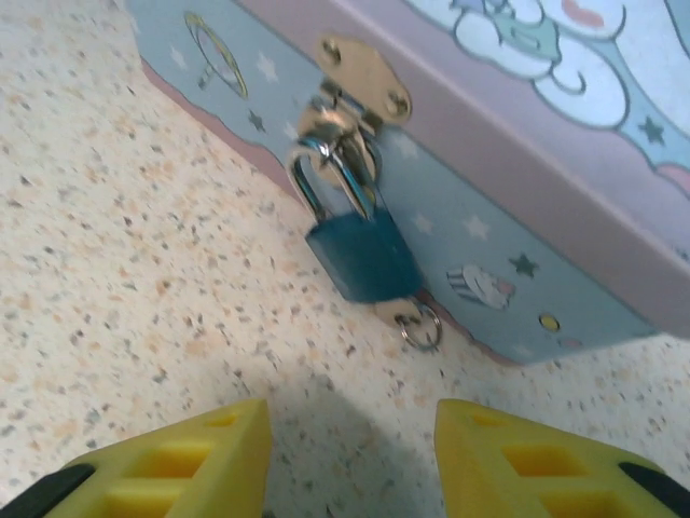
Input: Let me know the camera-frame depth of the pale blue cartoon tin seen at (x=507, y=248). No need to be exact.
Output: 9 centimeters
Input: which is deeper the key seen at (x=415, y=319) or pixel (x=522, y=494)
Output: The key seen at (x=415, y=319)
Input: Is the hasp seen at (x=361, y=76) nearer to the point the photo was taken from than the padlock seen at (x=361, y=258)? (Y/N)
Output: Y
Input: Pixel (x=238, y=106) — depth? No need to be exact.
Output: 12 centimeters
